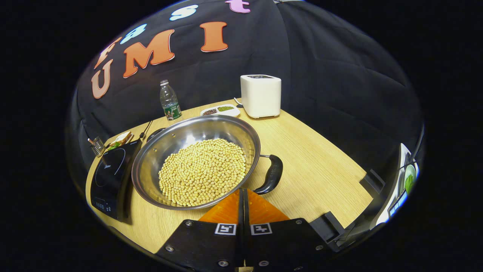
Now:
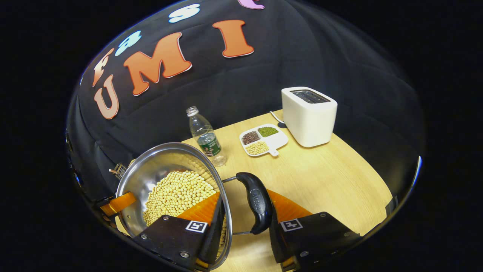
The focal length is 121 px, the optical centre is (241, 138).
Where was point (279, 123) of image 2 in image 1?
[238, 105]
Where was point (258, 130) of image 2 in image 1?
[217, 108]
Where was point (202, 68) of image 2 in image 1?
[182, 59]
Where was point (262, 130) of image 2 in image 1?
[221, 108]
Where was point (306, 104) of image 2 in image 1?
[252, 79]
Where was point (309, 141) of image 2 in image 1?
[256, 112]
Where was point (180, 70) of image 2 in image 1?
[164, 59]
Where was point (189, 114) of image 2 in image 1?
[161, 83]
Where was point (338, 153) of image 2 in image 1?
[287, 124]
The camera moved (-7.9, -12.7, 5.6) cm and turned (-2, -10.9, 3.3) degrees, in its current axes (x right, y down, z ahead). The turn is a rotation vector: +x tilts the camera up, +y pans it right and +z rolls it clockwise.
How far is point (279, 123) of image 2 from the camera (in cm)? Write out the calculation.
Same point in image 1: (238, 105)
Lens distortion: too large to triangulate
Estimated depth ≈ 47.7 cm
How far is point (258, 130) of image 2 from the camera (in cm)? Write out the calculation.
Same point in image 1: (217, 108)
Lens distortion: too large to triangulate
Estimated depth ≈ 45.7 cm
